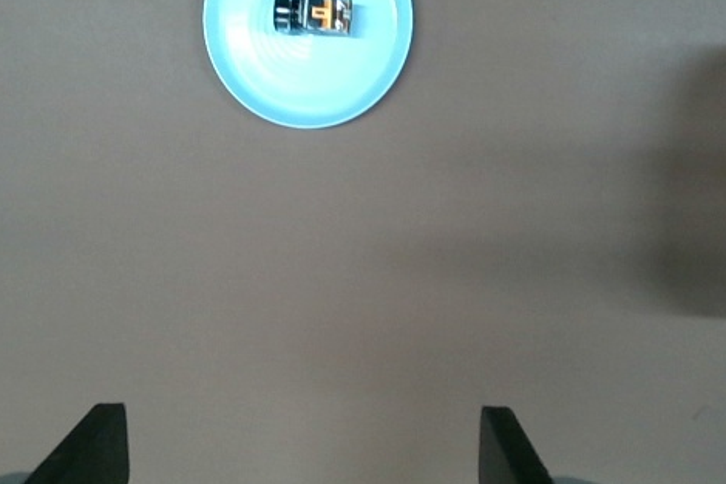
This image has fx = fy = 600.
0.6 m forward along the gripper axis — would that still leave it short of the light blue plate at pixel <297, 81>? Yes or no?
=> no
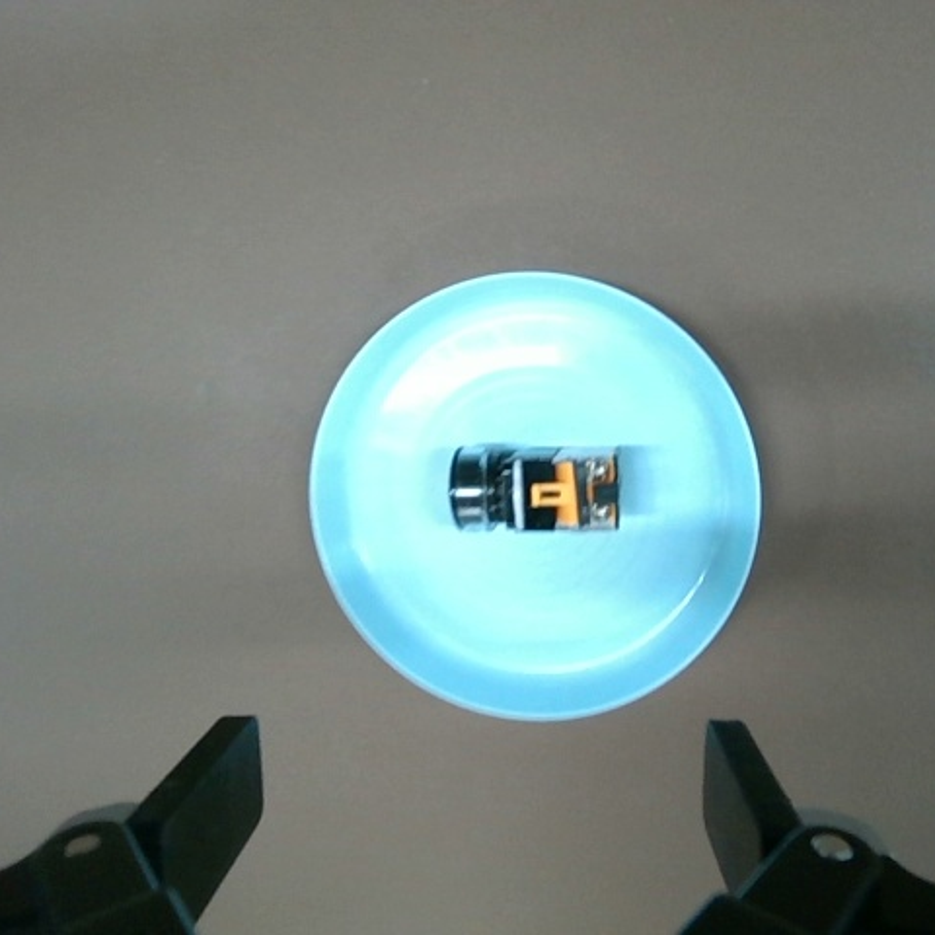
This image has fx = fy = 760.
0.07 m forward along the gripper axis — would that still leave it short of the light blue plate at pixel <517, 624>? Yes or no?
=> yes
